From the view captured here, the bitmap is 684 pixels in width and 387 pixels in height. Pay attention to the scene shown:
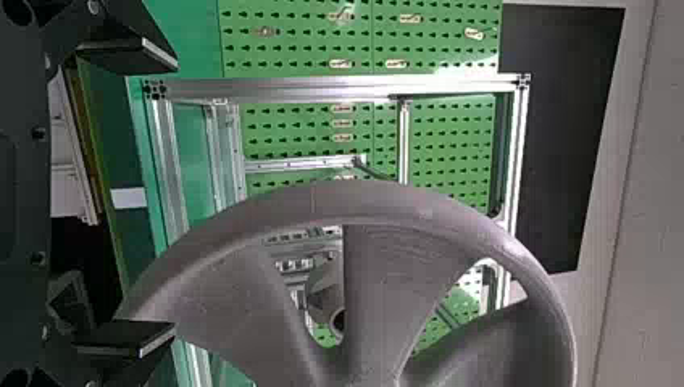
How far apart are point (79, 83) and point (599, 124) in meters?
1.935

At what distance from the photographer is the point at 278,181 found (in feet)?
4.041

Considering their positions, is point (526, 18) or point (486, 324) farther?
point (526, 18)

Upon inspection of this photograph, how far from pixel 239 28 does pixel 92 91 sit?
3.001ft

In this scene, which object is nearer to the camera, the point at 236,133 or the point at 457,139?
the point at 236,133

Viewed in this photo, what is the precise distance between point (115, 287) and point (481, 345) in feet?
4.408

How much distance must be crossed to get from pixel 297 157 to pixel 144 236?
2.969 ft

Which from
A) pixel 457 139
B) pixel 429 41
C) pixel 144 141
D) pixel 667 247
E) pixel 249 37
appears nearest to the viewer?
pixel 144 141

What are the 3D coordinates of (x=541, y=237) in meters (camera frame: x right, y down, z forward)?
(0.956, 0.200, 1.654)

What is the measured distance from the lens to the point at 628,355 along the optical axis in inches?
72.04

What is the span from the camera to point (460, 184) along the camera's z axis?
1396mm

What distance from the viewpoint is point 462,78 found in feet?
1.359

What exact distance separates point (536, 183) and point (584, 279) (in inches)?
27.00

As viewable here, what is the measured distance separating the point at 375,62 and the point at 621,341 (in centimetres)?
196.9

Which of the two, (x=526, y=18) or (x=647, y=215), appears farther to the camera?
(x=647, y=215)

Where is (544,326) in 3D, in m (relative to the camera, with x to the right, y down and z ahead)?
(0.129, 0.083, 0.218)

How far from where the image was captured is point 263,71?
3.748 ft

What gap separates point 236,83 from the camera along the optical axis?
14.08 inches

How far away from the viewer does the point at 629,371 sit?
183.2 centimetres

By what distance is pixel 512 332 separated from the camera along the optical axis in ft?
0.771

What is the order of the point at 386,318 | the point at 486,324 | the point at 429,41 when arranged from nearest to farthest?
the point at 386,318
the point at 486,324
the point at 429,41

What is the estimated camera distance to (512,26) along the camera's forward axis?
1370 millimetres

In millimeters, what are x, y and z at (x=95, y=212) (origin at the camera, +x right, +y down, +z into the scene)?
(-565, 37, 797)
